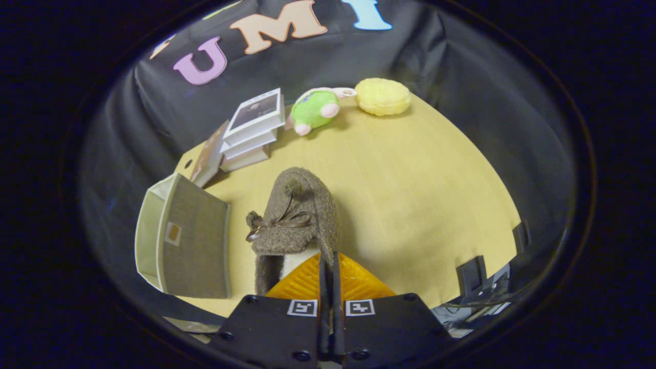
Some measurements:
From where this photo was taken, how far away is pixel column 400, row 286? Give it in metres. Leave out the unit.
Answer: 0.214
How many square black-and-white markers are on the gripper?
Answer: There are two square black-and-white markers on the gripper.
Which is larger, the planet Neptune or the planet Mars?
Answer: Neptune
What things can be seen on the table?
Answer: A grey-brown slipper, a fabric bin, a stack of white books or boxes, a green and pink plush toy and a yellow plush-looking object are on the table.
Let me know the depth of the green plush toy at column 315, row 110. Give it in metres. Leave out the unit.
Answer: 0.379
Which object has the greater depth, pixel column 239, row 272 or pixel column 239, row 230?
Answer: pixel column 239, row 230
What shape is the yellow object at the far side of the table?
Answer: It is a rounded oval.
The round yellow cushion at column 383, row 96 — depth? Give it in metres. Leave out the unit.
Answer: 0.373
